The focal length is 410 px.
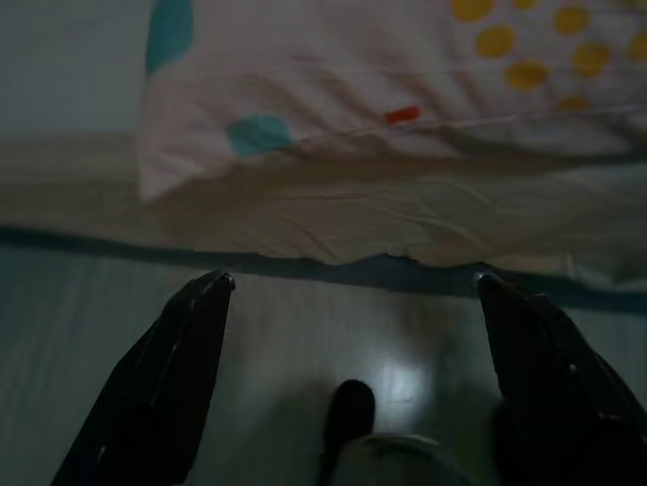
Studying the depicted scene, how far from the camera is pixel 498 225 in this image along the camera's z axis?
0.340m

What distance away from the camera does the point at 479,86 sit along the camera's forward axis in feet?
0.634

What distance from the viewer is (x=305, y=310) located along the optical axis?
0.645 m

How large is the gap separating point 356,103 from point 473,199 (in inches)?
5.66

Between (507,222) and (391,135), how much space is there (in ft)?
0.547

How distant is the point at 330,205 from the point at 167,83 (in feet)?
0.524

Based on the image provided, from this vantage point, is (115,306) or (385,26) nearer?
(385,26)

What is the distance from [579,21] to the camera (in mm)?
176

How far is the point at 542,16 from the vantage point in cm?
17.5

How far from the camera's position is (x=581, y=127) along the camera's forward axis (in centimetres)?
21.3

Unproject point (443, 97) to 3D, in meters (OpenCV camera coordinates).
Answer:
(0.056, -0.069, 0.198)

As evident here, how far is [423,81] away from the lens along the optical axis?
7.58 inches

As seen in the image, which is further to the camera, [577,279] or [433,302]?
[433,302]

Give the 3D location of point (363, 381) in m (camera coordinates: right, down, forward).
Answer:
(0.054, 0.208, 0.610)

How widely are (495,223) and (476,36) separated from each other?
0.188 meters

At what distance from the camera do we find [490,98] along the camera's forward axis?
0.197 m

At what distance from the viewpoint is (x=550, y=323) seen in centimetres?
8.0

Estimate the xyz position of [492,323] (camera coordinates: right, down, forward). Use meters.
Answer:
(0.042, 0.021, 0.104)

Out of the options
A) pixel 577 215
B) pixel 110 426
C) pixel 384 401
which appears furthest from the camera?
pixel 384 401

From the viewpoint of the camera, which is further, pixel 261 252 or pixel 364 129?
pixel 261 252

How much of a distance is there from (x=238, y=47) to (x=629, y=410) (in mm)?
194

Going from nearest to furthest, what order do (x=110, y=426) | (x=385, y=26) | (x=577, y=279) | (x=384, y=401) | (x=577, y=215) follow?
(x=110, y=426)
(x=385, y=26)
(x=577, y=215)
(x=577, y=279)
(x=384, y=401)
